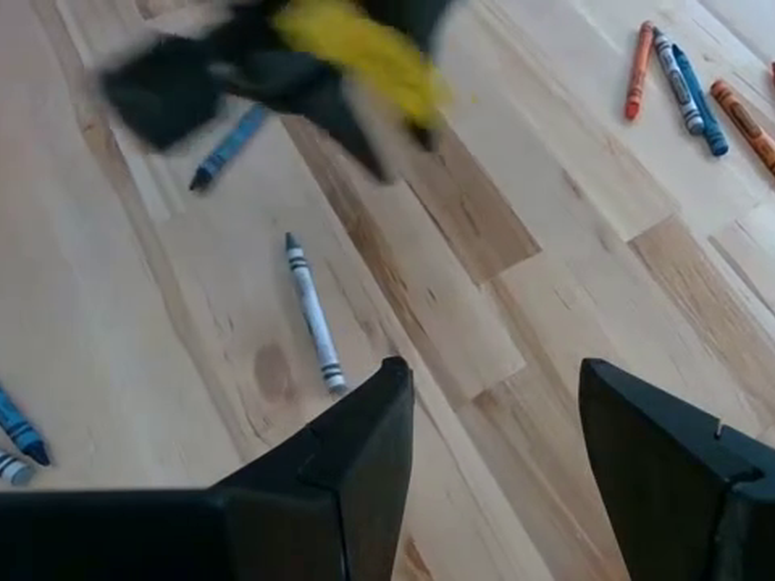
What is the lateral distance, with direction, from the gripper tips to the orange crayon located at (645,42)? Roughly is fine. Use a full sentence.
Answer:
Compared with the fingertips, the orange crayon located at (645,42) sits off to the side by 117 mm right.
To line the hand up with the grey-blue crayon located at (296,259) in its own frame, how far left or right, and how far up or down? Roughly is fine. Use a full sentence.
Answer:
The sideways and vertical offset from the gripper's axis to the grey-blue crayon located at (296,259) is 96 mm left and 26 mm down.
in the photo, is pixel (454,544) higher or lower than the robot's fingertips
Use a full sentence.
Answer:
In the photo, pixel (454,544) appears lower than the robot's fingertips.
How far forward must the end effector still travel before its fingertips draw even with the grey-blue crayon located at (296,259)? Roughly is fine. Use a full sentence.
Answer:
The forward offset of the grey-blue crayon located at (296,259) from the gripper's fingertips along the tool axis is 168 mm.
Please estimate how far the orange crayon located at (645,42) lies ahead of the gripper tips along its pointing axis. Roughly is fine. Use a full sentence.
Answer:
The orange crayon located at (645,42) lies ahead of the gripper tips, along the gripper axis, by 294 mm.
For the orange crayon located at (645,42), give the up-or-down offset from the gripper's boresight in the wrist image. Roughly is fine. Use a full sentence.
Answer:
Looking through the wrist camera, the vertical separation between the gripper's forward line and the orange crayon located at (645,42) is 89 mm up.
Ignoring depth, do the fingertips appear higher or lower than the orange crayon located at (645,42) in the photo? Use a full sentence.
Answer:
In the photo, the fingertips appear lower than the orange crayon located at (645,42).
